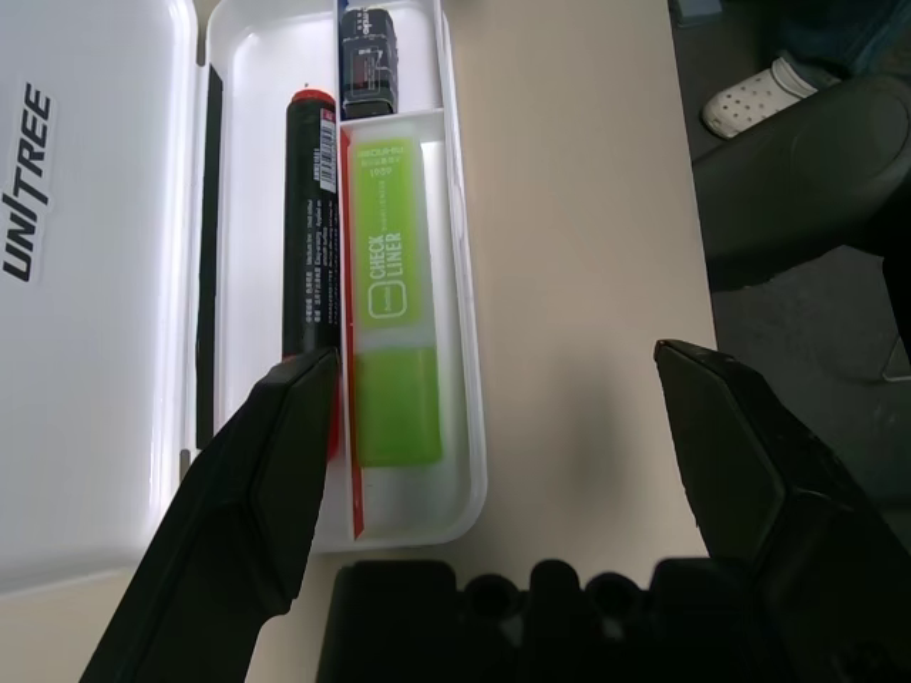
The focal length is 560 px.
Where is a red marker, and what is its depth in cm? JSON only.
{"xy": [311, 228], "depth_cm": 17.5}
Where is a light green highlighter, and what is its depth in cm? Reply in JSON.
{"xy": [395, 326], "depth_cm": 16.7}
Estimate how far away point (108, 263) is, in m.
0.157
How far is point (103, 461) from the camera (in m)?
0.144
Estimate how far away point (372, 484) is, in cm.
16.7
